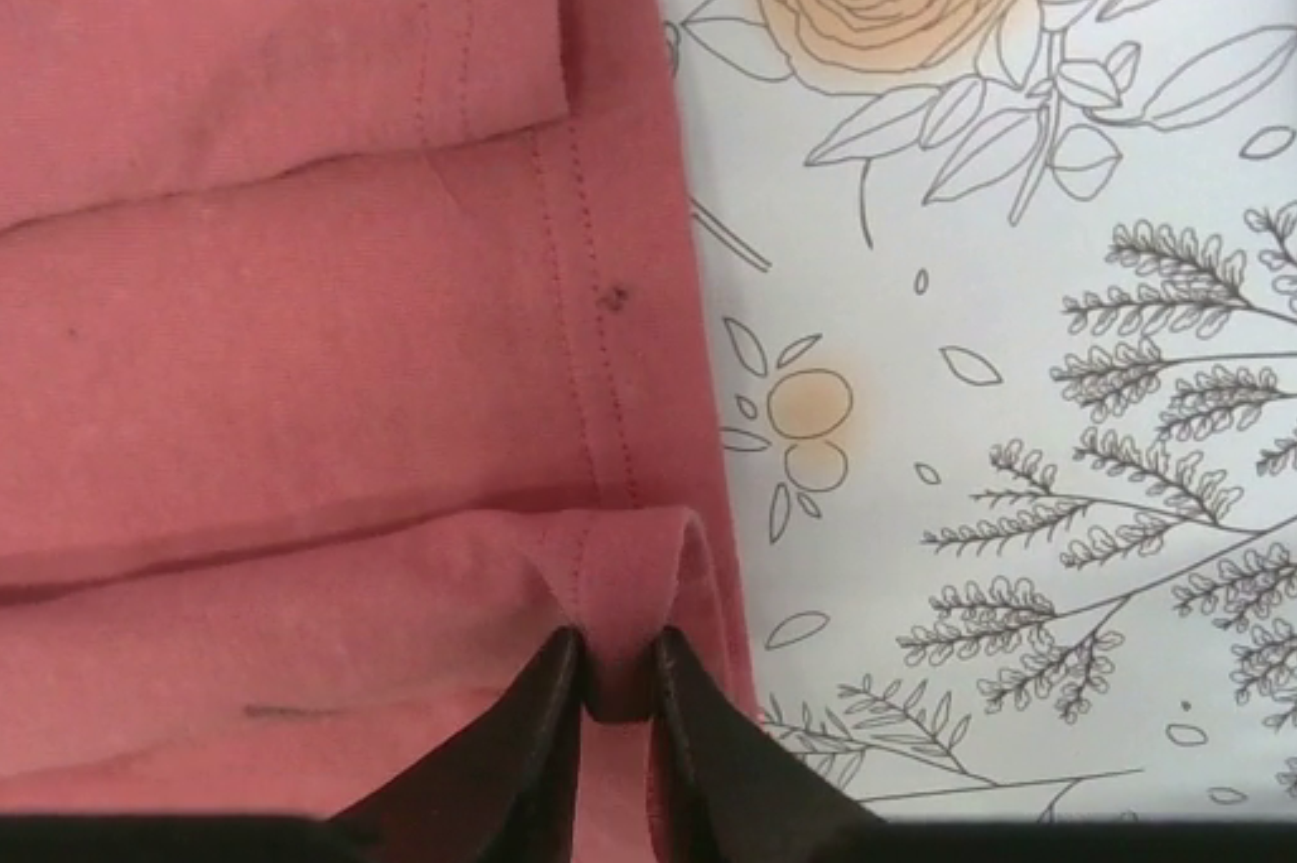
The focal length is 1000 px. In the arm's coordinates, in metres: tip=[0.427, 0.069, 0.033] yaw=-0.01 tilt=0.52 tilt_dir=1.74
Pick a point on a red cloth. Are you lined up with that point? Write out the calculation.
Red cloth: at (177, 465)
Spot straight below the gripper: (614, 648)
Error right in the picture ≈ -0.074 m
Error up in the picture ≈ 0.022 m
Picture right, in the arm's axes = (cos(yaw), sin(yaw)) = (cos(-0.01), sin(-0.01)) = (1.000, -0.010)
Picture up, in the arm's axes = (-sin(yaw), cos(yaw)) = (0.010, 1.000)
Move = error right × picture right + error up × picture up = -0.074 × (1.000, -0.010) + 0.022 × (0.010, 1.000) = (-0.074, 0.023) m
Target = tip + move = (0.427, 0.069) + (-0.074, 0.023) = (0.353, 0.092) m
Length of the move = √((-0.074)² + 0.023²) = 0.077 m
Lined up (within 0.02 m)? 0.077 ≥ 0.02, so no
